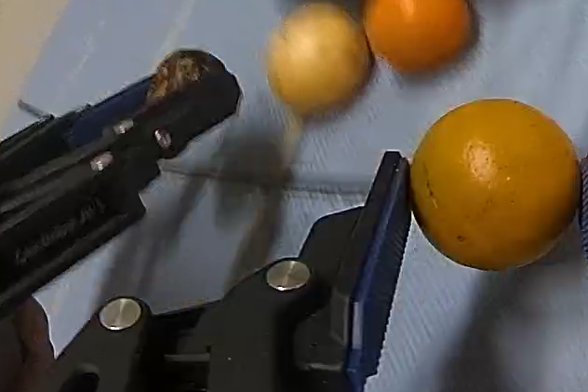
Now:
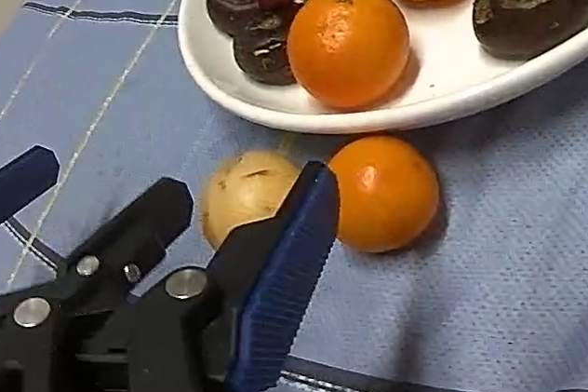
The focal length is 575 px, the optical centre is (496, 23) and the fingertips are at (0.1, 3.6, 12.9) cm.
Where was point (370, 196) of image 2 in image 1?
[411, 17]
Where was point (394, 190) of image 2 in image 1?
[431, 10]
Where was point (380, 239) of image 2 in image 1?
[422, 54]
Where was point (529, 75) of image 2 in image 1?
out of view
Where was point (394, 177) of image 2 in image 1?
[429, 0]
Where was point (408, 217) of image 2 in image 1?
[445, 32]
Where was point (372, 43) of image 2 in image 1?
out of view
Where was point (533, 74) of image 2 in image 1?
out of view
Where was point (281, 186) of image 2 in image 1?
[336, 32]
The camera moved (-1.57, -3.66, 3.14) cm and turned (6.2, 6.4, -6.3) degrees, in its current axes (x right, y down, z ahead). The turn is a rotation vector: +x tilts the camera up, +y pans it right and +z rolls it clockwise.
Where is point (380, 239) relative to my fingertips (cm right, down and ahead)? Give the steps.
Same point in image 1: (422, 54)
Lens distortion: too large to triangulate
Depth ~ 16.1 cm
Right of the camera ~ -3.5 cm
Down from the camera ~ 6.5 cm
Offset = (right, down, depth) - fingertips = (-3.5, 6.5, 16.1) - (0.1, 3.6, 12.9) = (-3.6, 2.9, 3.2) cm
Is that point where the fingertips would close? no
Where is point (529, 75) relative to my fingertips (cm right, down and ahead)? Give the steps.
Same point in image 1: out of view, so can't triangulate
Depth ~ 16.7 cm
Right of the camera = (x - centre x) * depth / focal length = (529 - 496) * 16.7 / 575 = 1.0 cm
Down from the camera = (y - centre y) * depth / focal length = (75 - 23) * 16.7 / 575 = 1.5 cm
Offset = (right, down, depth) - fingertips = (1.0, 1.5, 16.7) - (0.1, 3.6, 12.9) = (0.9, -2.1, 3.8) cm
Is that point where the fingertips would close? no
